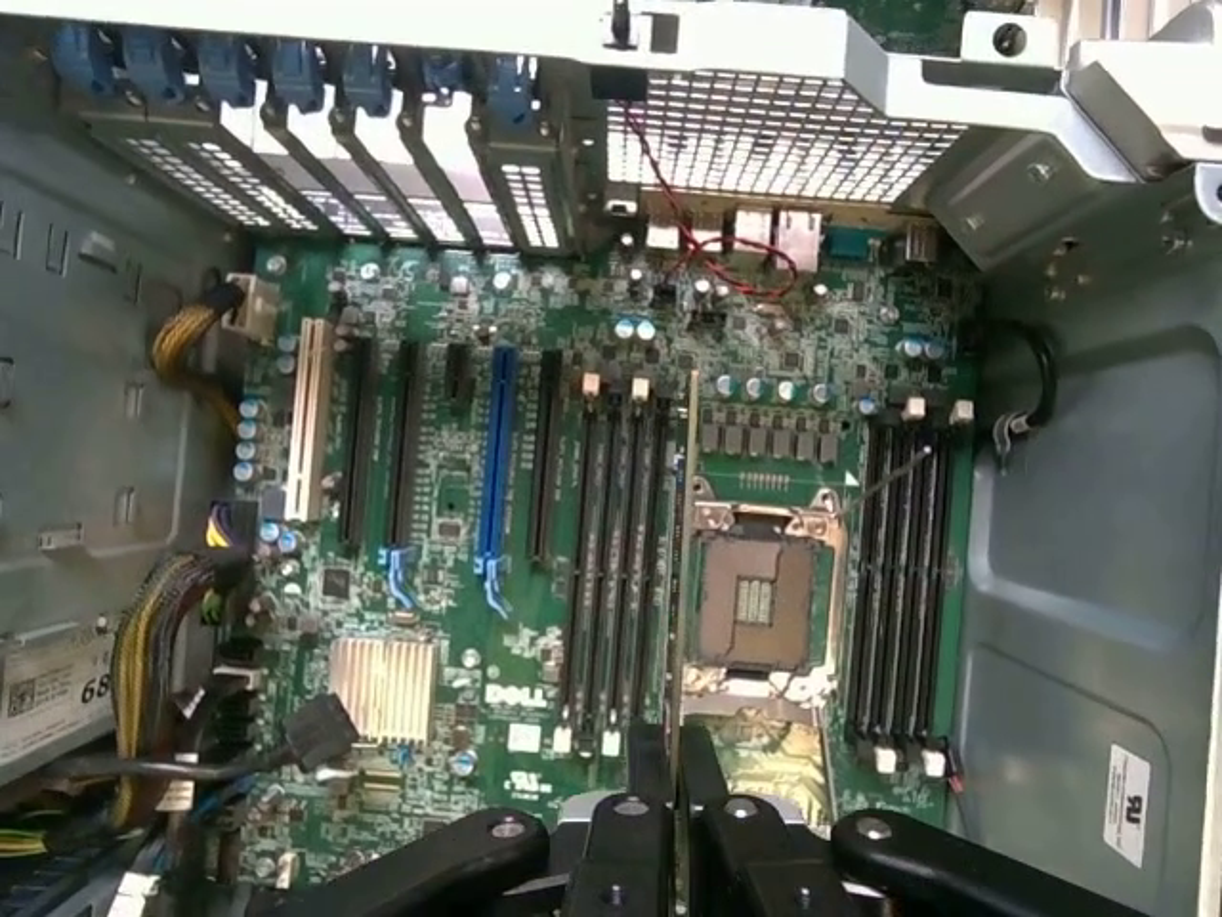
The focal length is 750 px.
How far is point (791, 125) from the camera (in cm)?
23.4
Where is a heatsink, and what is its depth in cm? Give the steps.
Pixel: (384, 679)
Edge pixels: (383, 639), (383, 742)
Size in pixels = 742 - 639 = 103 px
Real size: about 4.4 cm
Depth = focal length * real size / size in pixels = 750 * 4.4 / 103 = 32.0 cm
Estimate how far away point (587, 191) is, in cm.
30.4
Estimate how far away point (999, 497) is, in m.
0.315
